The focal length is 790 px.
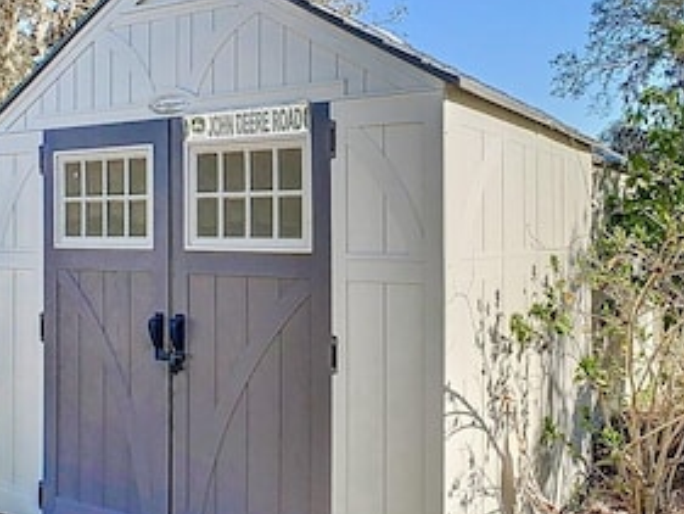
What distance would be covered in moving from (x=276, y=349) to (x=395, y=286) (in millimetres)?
659

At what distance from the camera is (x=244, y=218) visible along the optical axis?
140 inches

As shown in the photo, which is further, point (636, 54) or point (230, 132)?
point (636, 54)

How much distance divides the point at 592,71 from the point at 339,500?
1852cm

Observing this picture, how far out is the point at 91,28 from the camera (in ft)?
13.2

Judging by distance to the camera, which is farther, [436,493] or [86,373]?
[86,373]

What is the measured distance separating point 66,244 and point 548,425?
2638mm

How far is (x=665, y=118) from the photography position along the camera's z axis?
5.33 meters

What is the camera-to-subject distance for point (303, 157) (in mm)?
3350

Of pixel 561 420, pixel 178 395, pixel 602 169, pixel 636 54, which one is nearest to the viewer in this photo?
pixel 178 395

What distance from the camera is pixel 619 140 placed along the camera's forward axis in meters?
17.3

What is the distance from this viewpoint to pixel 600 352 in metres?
4.89

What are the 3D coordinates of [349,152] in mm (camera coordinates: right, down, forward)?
(29, -430, 3210)

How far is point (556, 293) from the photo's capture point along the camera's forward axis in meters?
4.26

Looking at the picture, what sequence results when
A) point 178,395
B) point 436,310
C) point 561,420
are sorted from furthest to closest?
point 561,420, point 178,395, point 436,310

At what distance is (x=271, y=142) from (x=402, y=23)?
27.7 ft

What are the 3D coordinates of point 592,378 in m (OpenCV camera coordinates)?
(1.27, 0.61, 4.04)

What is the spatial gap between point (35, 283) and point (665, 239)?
347 centimetres

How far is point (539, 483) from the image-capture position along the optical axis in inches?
165

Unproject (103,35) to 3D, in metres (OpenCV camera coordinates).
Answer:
(-1.22, -1.14, 3.99)

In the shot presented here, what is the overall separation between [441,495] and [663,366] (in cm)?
169

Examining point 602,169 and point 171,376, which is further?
point 602,169

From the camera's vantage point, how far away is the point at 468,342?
10.6ft
